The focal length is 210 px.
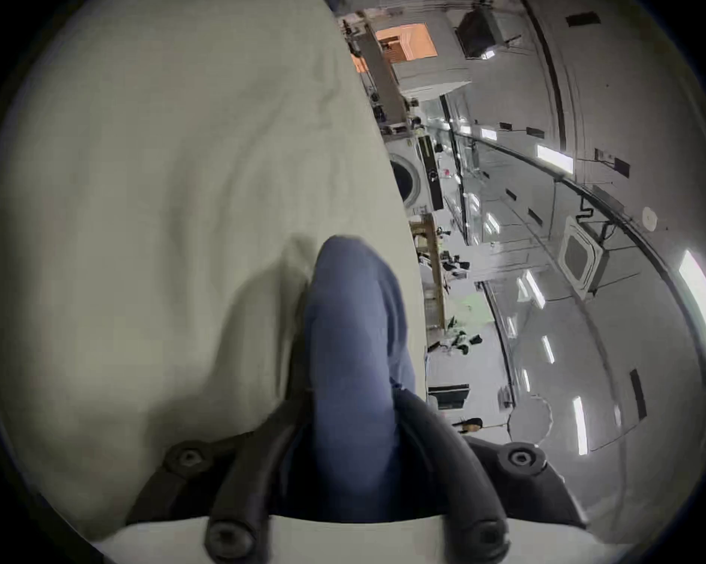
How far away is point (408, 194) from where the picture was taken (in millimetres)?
1451

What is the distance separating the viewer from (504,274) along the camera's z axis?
623.4cm

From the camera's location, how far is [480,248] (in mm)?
6360

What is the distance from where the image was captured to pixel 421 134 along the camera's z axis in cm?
113.8

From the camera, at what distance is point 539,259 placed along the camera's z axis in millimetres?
5461

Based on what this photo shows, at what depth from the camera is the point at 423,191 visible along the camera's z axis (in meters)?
1.395

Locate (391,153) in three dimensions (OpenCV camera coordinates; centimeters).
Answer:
(26.3, -86.8, 125.8)

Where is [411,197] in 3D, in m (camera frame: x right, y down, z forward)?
(0.432, -0.623, 1.452)

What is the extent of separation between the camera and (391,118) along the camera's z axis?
1.201m

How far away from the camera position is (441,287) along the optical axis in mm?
1962

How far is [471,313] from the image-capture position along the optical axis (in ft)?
16.103
